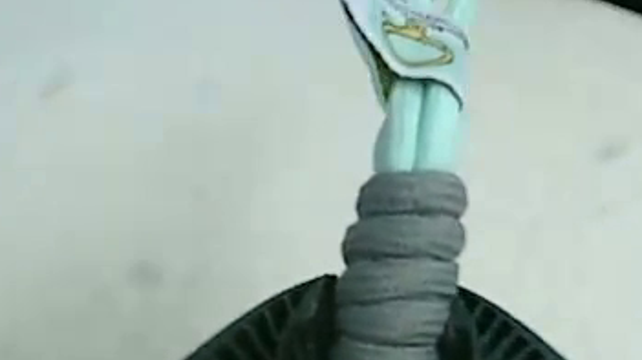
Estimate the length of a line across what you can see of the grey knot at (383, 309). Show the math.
Physical size: about 1.8 cm
Edge pixels: (337, 302), (447, 319)
Size in the image = sqrt((447 - 337)^2 + (319 - 302)^2) = 111 px
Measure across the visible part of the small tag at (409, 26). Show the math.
Physical size: about 1.5 cm
Edge pixels: (362, 46), (439, 15)
Size in the image = sqrt((439 - 362)^2 + (46 - 15)^2) = 83 px
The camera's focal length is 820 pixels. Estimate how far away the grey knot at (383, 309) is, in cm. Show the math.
Distance = focal length * physical size / size in the image = 820 * 1.8 / 111 = 13.3 cm
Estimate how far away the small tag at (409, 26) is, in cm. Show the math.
Distance = focal length * physical size / size in the image = 820 * 1.5 / 83 = 14.8 cm
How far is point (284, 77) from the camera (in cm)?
42.4
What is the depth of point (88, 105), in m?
0.41
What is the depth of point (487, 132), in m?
0.41
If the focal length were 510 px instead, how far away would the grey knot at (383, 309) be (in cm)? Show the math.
Distance = focal length * physical size / size in the image = 510 * 1.8 / 111 = 8.3 cm
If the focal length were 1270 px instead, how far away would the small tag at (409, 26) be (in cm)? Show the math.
Distance = focal length * physical size / size in the image = 1270 * 1.5 / 83 = 23.0 cm
